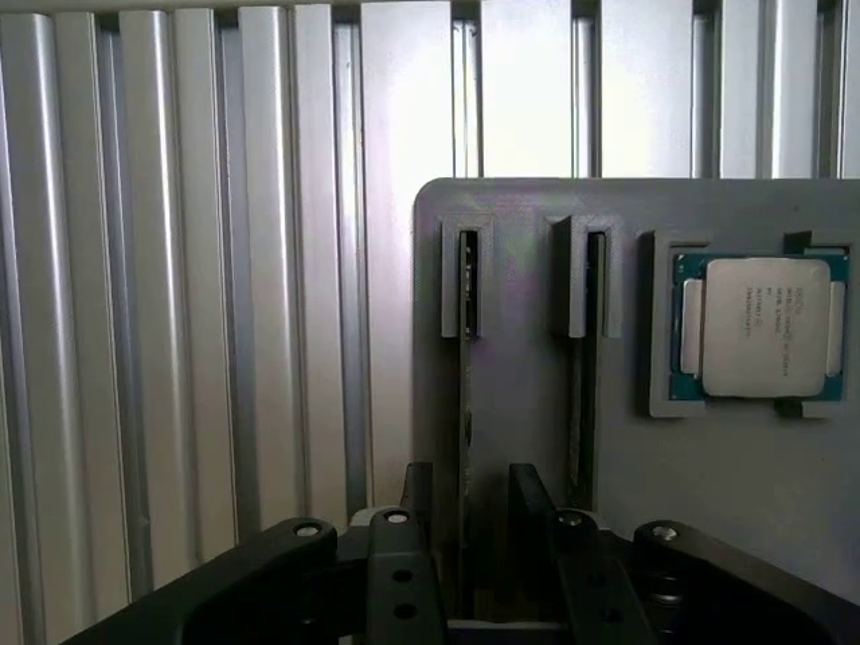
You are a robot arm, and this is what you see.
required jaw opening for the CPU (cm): 5.1
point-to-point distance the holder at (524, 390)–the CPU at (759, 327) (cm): 7.3
